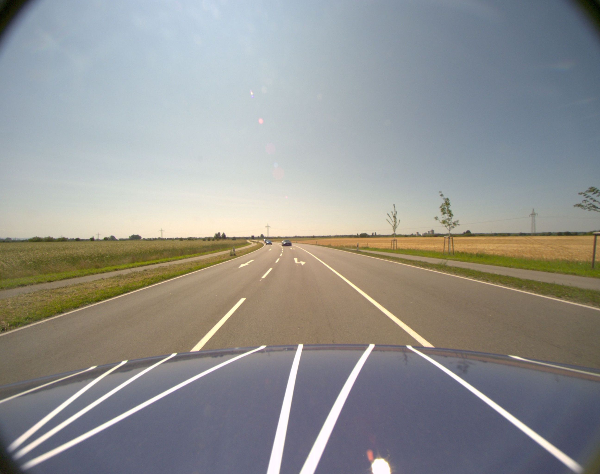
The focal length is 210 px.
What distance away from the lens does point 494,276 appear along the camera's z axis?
9.07m

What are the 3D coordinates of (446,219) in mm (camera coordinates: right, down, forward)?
(13323, -1856, 19288)

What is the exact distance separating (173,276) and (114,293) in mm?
3056

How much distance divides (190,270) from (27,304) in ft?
19.0

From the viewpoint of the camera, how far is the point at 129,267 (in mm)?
15140

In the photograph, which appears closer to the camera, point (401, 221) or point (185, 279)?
point (185, 279)

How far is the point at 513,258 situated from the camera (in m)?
16.9

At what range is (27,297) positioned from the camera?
7296 millimetres

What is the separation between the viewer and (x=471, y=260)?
631 inches

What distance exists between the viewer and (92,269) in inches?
572

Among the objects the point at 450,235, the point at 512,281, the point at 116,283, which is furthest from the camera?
the point at 450,235

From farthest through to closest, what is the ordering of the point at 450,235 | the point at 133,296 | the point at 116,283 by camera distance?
1. the point at 450,235
2. the point at 116,283
3. the point at 133,296

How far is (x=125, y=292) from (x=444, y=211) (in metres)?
23.4

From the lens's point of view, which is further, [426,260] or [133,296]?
[426,260]

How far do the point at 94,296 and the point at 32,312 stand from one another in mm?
1388

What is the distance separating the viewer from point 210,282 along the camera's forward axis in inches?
347

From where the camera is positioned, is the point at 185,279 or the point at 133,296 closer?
the point at 133,296

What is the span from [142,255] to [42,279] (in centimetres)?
864

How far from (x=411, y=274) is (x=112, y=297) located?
11195mm

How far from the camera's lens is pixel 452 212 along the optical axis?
19416mm

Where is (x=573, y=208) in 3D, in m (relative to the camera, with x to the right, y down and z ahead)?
(13.53, -1.52, 10.49)

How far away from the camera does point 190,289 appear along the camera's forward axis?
7730 mm

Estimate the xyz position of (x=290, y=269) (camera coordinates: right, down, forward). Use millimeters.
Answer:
(-616, 1690, 11882)
